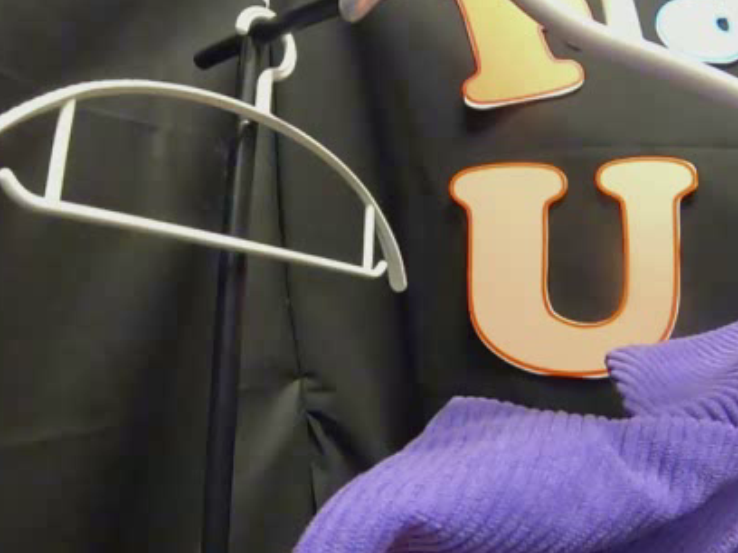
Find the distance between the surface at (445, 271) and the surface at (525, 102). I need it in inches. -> Estimated: 11.5in.
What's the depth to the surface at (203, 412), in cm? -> I'd estimate 70.8cm.
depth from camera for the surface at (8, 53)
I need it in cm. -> That's 45.1cm.
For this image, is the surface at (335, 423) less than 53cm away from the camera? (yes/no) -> no
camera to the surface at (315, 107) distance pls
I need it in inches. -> It's 36.0in away.
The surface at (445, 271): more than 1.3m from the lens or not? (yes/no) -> no
